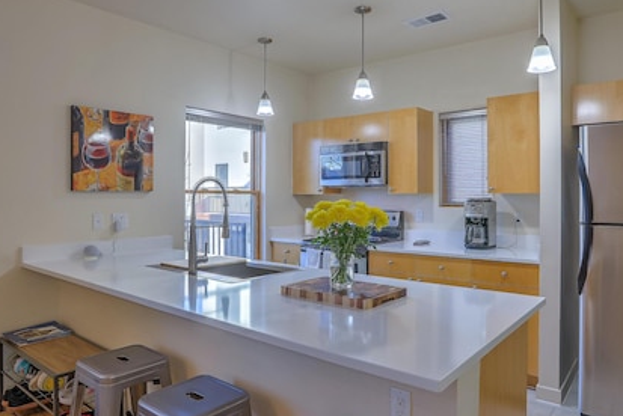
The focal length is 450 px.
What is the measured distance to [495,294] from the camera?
1.98 metres

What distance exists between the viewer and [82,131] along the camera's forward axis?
3.30 m

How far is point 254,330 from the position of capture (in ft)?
4.91

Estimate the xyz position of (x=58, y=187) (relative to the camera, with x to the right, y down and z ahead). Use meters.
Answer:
(-1.73, -0.14, 3.24)

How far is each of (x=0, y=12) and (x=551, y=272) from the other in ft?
12.8

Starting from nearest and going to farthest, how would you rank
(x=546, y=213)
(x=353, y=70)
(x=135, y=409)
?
(x=135, y=409) < (x=546, y=213) < (x=353, y=70)

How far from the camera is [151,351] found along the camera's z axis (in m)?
2.23

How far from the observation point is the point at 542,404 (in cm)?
293

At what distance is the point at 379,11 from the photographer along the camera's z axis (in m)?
3.28

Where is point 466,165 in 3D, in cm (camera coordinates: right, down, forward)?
(142, -39, 401)

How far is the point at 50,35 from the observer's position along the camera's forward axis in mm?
3160

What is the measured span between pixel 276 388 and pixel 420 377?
2.86 ft

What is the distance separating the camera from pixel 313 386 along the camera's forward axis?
5.47 ft

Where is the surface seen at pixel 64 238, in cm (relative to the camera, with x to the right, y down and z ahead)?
(-170, 21, 327)

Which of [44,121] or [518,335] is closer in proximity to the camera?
[518,335]

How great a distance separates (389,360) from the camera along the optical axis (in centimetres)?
119

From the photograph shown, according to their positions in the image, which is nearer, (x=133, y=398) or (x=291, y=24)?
(x=133, y=398)

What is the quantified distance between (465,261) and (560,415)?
1.13m

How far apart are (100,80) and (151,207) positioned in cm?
102

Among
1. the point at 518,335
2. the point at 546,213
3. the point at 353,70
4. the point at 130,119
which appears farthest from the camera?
the point at 353,70

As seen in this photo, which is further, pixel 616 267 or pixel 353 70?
pixel 353 70

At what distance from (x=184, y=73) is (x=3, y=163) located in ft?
5.10

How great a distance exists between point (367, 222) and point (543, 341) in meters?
1.87
